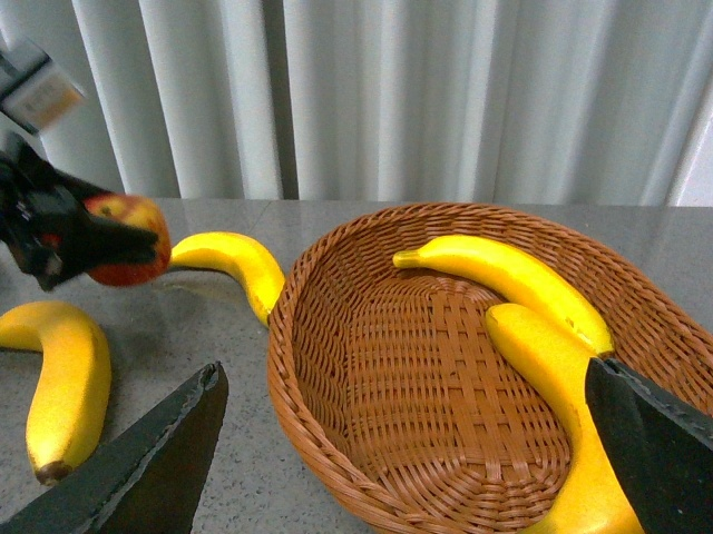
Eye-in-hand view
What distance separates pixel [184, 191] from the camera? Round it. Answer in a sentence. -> The range from the camera to pixel [184, 191] is 66 centimeters.
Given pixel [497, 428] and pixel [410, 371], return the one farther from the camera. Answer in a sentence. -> Of pixel [497, 428] and pixel [410, 371], the one with the larger depth is pixel [410, 371].
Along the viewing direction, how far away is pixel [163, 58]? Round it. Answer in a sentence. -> Pixel [163, 58] appears at a camera distance of 56 centimeters.
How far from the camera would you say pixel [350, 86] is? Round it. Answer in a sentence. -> The depth of pixel [350, 86] is 60 centimeters.
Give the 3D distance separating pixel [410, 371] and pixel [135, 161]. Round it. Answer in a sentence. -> The real-world distance between pixel [410, 371] and pixel [135, 161] is approximately 54 centimeters.
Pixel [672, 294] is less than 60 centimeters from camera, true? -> yes
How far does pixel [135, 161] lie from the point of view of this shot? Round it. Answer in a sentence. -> Measured from the camera, pixel [135, 161] is 64 centimeters away.
